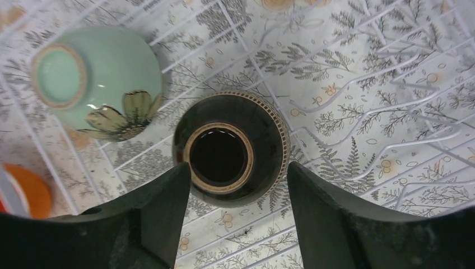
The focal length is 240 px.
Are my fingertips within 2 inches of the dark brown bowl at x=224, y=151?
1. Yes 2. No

1

